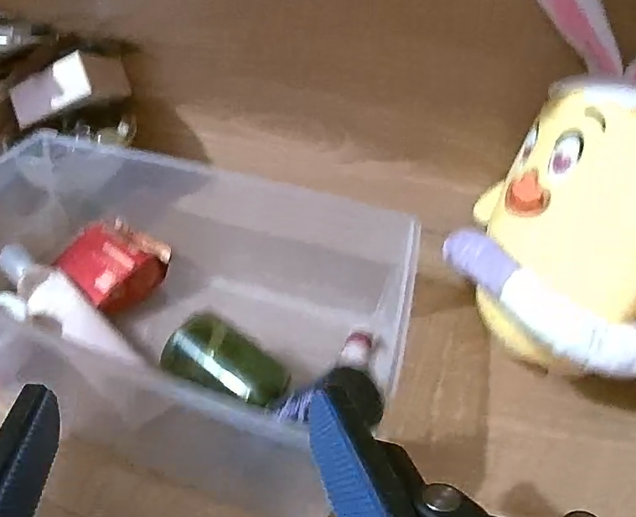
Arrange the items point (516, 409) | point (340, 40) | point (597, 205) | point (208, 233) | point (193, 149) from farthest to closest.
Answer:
point (193, 149), point (340, 40), point (208, 233), point (516, 409), point (597, 205)

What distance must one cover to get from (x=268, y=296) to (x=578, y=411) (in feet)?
0.723

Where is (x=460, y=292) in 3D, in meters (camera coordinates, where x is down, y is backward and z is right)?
(0.024, -0.373, 0.106)

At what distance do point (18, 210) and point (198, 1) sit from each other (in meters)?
0.209

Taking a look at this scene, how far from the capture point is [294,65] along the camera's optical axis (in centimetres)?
37.6

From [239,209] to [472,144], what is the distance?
194 mm

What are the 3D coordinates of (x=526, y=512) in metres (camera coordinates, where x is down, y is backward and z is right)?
(0.127, -0.233, 0.117)

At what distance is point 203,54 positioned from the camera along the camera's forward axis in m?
0.381

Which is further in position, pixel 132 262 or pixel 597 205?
pixel 132 262

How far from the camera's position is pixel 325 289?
1.088 ft

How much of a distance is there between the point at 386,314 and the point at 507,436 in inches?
4.03

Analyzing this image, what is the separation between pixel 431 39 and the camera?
0.347 metres

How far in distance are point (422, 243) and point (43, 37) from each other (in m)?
0.348

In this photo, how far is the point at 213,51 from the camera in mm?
378

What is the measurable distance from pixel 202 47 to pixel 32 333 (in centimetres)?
28.2

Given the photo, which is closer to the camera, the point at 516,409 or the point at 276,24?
the point at 516,409

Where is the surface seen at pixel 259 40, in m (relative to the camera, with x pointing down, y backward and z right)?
(-0.165, -0.369, -0.038)

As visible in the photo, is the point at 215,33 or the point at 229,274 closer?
the point at 229,274

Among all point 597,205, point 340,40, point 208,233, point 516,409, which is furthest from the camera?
point 340,40

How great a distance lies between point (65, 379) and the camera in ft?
0.632

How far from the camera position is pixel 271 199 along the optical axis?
0.990ft

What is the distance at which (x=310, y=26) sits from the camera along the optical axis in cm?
35.7

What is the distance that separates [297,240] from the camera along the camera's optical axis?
31.6cm
